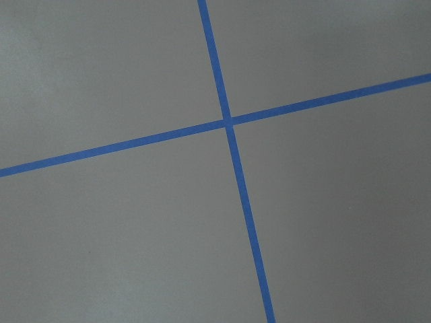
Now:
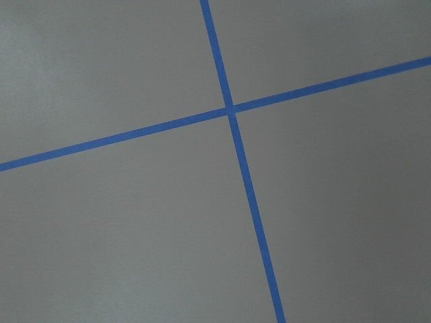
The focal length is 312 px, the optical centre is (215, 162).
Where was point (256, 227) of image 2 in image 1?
[250, 238]
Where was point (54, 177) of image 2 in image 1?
[50, 185]
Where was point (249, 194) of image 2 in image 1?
[245, 206]
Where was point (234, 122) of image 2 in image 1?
[232, 134]
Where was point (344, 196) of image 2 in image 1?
[338, 210]
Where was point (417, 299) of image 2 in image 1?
[407, 312]
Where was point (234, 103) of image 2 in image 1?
[232, 115]
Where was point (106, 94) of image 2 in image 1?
[104, 103]
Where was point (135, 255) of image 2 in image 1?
[130, 264]
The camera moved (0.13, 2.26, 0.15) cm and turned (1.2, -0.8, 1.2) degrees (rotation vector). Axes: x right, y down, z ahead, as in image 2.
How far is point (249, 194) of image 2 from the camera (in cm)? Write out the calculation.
Same point in image 1: (245, 206)
Lens distortion: small
Without the rotation = (245, 206) rotated by (-1.2, 0.8, -1.2) degrees = (250, 212)
Disparity in y = 212 - 194 = 18 px
Pixels from centre = 212 - 162 = 50 px
Depth = (focal length × move down - pixels from centre × move ahead) / disparity = (312 × 2.26 - 50 × 0.15) / 18 = (705.12 - 7.5) / 18 = 697.62 / 18 = 38.8 cm
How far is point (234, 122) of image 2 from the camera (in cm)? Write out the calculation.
Same point in image 1: (232, 134)
Lens distortion: small
Without the rotation = (232, 134) rotated by (-1.2, 0.8, -1.2) degrees = (236, 140)
Disparity in y = 140 - 122 = 18 px
Pixels from centre = 140 - 162 = -22 px
Depth = (focal length × move down - pixels from centre × move ahead) / disparity = (312 × 2.26 - (-22) × 0.15) / 18 = (705.12 - (-3.3)) / 18 = 708.42 / 18 = 39.4 cm
